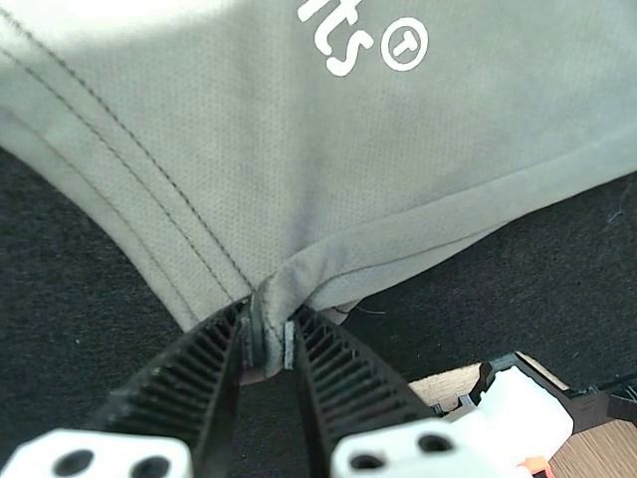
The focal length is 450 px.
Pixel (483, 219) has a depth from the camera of 6.2 in.
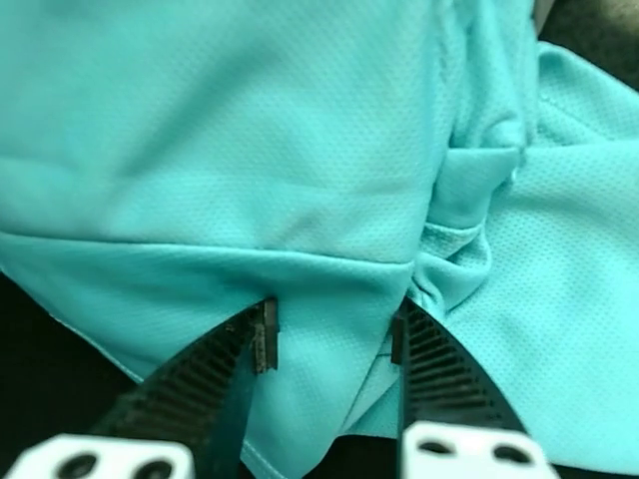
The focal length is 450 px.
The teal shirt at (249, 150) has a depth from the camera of 4.8 in.
